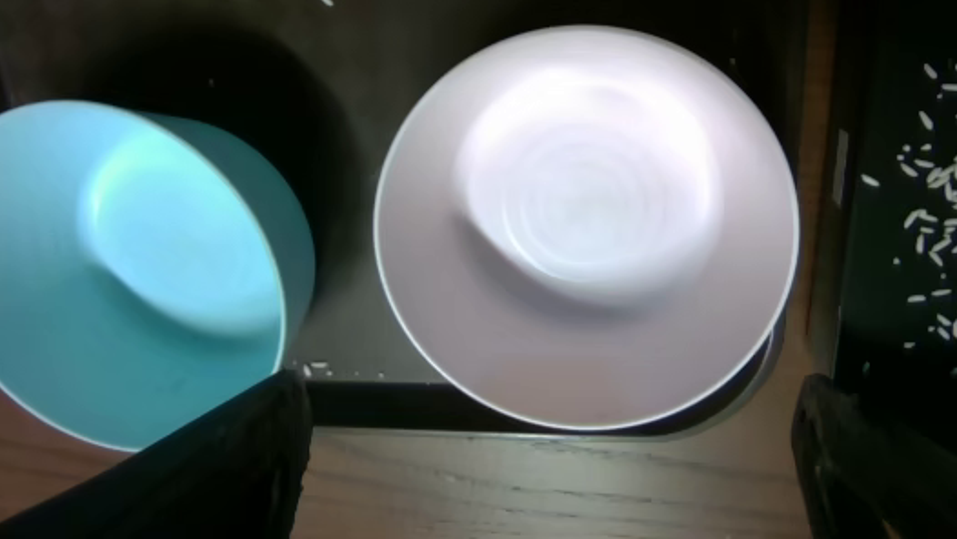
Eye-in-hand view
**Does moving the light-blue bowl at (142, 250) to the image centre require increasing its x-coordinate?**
Yes.

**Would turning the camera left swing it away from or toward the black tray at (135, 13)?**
Toward.

